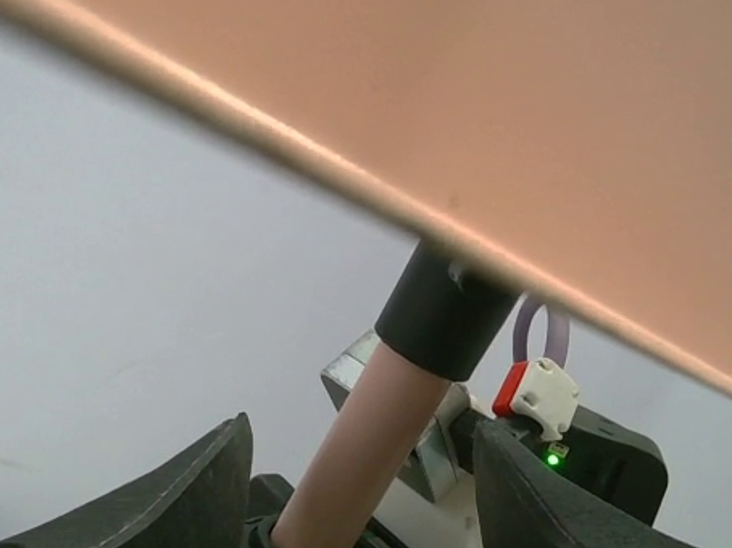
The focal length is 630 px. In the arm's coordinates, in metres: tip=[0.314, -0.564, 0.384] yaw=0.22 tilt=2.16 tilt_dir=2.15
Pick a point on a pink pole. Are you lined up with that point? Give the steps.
Pink pole: pixel (353, 485)
Where the gripper would land if lowered vertically: (305, 538)
Offset right in the image ≈ 0.004 m
Offset up in the image ≈ 0.000 m
Image right, in the arm's axes = (cos(yaw), sin(yaw)) = (cos(0.22), sin(0.22)) = (0.976, 0.218)
Image up, in the arm's axes = (-sin(yaw), cos(yaw)) = (-0.218, 0.976)
Move = offset right · image right + offset up · image up = 0.004 · (0.976, 0.218) + 0.000 · (-0.218, 0.976) = (0.004, 0.001) m
New position = tip + move = (0.314, -0.564) + (0.004, 0.001) = (0.318, -0.563) m
Length of the move = √(0.004² + 0.001²) = 0.004 m
Lined up (within 0.02 m)? 0.004 < 0.02, so yes
